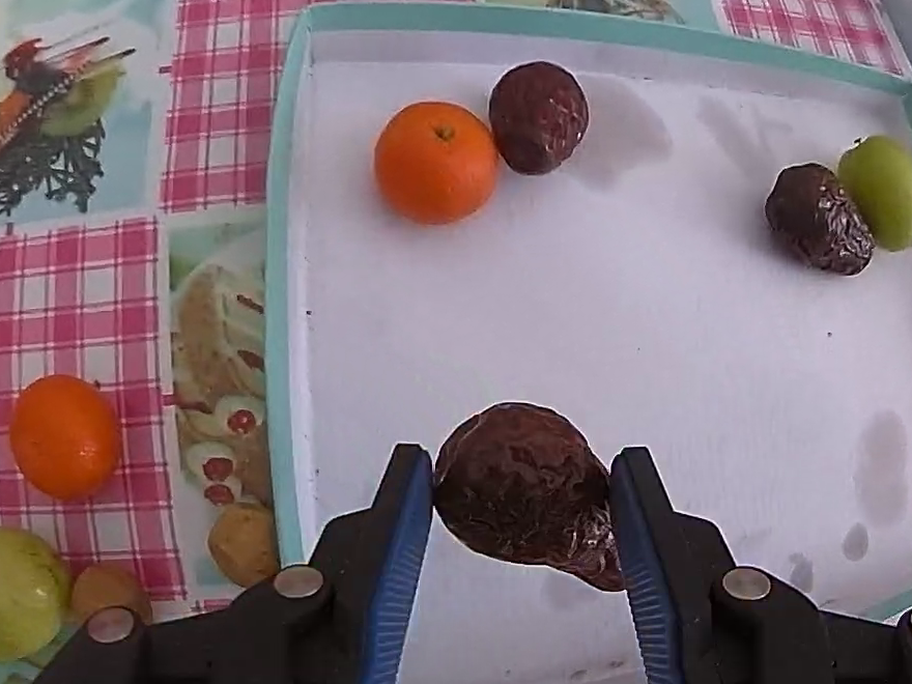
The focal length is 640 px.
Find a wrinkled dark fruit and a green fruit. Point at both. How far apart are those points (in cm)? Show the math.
Wrinkled dark fruit: at (522, 488), depth ~ 10.9 cm
Green fruit: at (879, 175), depth ~ 22.4 cm
Difference in the image plane ~ 16.8 cm
Depth difference = 22.4 - 10.9 = 11.5 cm
Total distance = sqrt(difference in the image plane**2 + depth difference**2) = sqrt(16.8**2 + 11.5**2) = 20.4 cm
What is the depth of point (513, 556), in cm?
11.3
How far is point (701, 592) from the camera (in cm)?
7.4
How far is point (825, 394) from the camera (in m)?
0.221
